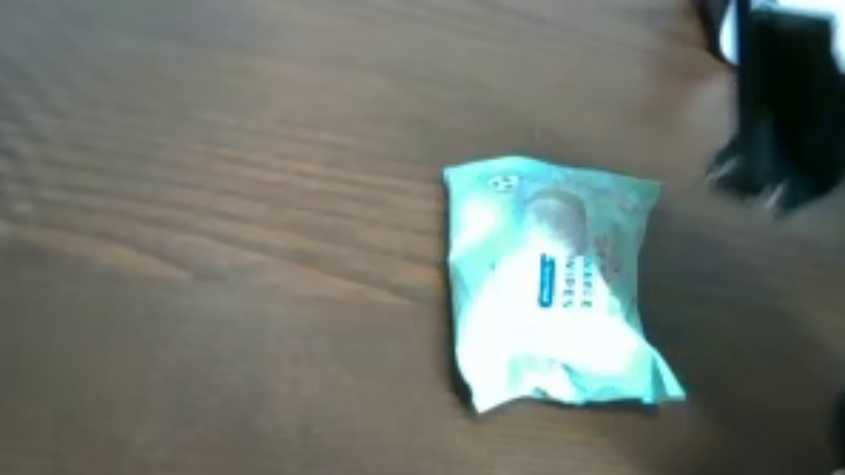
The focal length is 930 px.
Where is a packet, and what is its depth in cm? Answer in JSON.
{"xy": [547, 223], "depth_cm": 31.7}
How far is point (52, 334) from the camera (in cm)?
27.6
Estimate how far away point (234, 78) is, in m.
0.39
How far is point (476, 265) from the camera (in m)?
0.31
